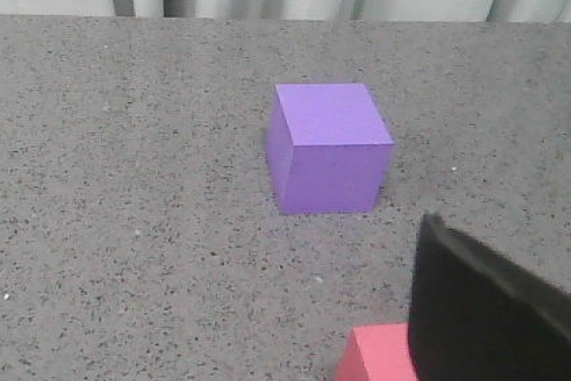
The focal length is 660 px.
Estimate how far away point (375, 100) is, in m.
0.530
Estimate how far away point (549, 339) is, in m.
0.074
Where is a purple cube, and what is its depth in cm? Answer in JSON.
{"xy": [329, 139], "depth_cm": 39.8}
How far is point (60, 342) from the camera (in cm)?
35.3
